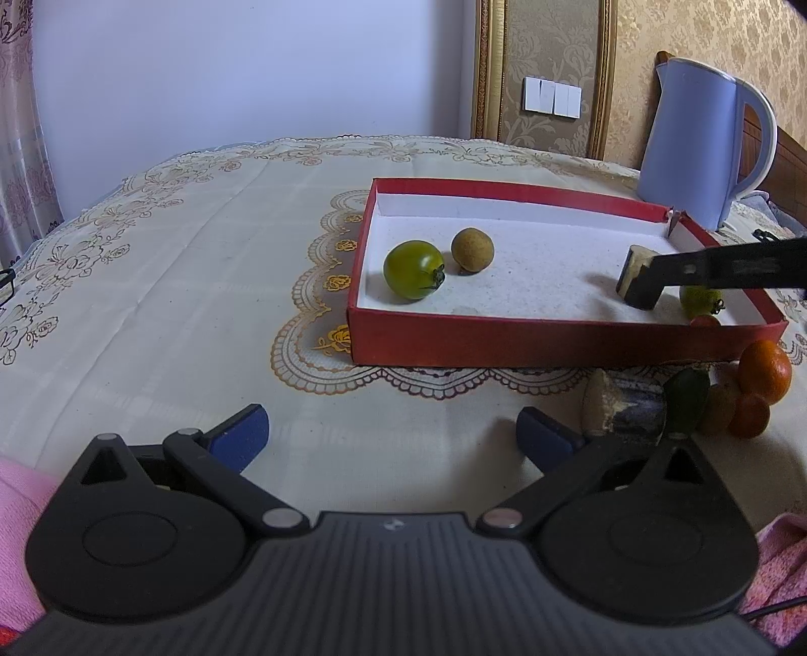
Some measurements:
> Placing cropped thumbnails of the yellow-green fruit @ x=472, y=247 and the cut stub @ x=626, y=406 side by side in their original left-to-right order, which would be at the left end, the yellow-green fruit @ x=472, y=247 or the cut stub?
The yellow-green fruit
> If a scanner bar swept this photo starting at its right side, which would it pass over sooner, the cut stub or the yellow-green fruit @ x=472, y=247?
The cut stub
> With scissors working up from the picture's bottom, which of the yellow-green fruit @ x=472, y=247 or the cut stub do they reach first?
The cut stub
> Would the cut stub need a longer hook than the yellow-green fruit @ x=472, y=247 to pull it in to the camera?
No
